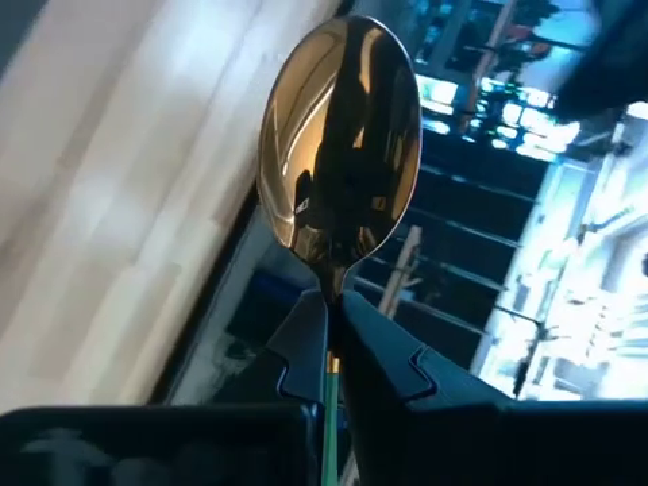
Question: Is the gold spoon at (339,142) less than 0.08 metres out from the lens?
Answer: nope

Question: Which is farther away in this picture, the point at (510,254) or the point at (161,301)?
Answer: the point at (510,254)

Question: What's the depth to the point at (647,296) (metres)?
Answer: 3.26 metres

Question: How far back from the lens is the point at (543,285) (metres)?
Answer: 3.46 metres

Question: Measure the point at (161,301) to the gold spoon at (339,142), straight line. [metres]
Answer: 0.35 metres

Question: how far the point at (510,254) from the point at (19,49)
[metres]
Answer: 3.55 metres

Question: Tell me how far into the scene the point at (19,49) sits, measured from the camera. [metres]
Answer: 0.21 metres

